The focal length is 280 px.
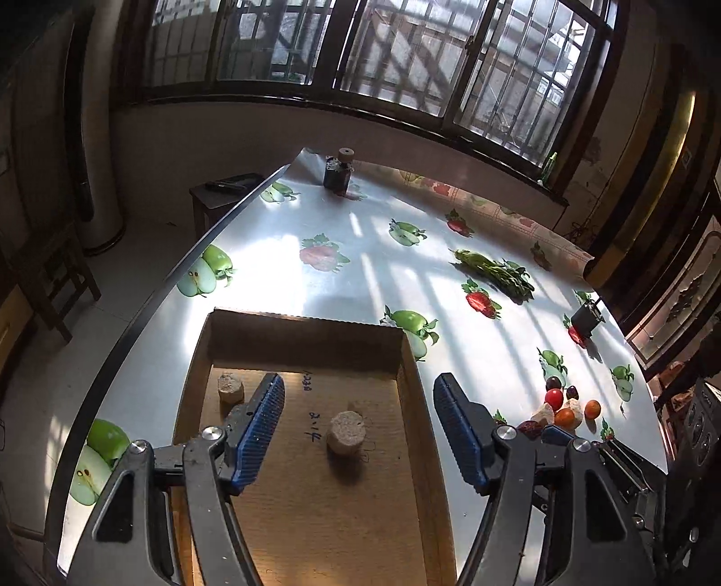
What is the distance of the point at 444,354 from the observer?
0.323 metres

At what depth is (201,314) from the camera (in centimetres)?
26.8

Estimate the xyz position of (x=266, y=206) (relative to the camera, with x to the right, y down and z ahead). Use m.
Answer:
(-0.160, -0.166, 0.436)

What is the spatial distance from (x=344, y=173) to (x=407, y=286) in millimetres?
305

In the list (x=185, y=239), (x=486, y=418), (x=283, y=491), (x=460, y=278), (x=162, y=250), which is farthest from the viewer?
(x=185, y=239)

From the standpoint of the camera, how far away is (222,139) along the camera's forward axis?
1053 mm

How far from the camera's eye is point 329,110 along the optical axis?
969 millimetres

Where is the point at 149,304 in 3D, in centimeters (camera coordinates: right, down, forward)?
(-23.4, 0.1, 24.4)

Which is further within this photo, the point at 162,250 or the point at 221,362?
the point at 162,250

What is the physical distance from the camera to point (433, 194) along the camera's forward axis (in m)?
0.613

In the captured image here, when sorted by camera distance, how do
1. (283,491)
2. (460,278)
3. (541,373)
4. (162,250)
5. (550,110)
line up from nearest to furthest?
(283,491) → (541,373) → (460,278) → (550,110) → (162,250)

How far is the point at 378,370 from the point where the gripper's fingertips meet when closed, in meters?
0.159

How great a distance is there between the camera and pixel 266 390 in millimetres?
99

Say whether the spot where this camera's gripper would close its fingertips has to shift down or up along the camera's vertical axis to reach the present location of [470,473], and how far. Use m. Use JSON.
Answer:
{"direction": "down", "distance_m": 0.017}

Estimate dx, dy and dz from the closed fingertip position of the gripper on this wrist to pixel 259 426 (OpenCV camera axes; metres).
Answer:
(-0.034, 0.008, -0.046)

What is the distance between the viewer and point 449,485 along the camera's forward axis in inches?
8.32

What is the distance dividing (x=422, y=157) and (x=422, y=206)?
64.6cm

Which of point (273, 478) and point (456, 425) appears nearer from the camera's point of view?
point (456, 425)

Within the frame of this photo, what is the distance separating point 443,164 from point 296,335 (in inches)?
45.01

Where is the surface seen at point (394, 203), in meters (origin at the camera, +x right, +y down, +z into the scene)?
(0.077, -0.222, 0.587)

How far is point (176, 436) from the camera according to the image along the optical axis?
151mm

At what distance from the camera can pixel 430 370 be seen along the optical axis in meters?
0.303

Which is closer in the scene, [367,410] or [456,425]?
[456,425]

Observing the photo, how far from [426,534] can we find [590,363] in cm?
46.0

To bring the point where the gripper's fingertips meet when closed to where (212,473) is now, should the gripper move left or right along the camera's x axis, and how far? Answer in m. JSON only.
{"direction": "left", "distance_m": 0.039}

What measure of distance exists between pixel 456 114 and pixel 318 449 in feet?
4.587

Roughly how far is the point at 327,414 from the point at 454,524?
0.532ft
